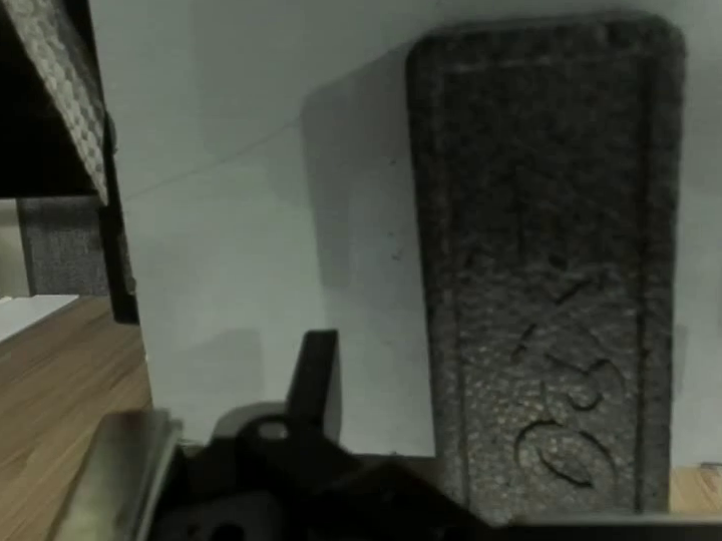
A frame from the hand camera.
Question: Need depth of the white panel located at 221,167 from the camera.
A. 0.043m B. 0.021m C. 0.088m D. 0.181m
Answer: D.

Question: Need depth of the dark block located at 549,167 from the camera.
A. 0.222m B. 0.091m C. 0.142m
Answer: C.

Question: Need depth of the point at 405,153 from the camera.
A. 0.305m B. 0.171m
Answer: B.

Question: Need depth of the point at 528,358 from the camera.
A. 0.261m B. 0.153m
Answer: B.

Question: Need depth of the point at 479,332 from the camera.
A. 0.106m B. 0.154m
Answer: B.

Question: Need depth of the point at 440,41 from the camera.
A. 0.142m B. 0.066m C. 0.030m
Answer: A.

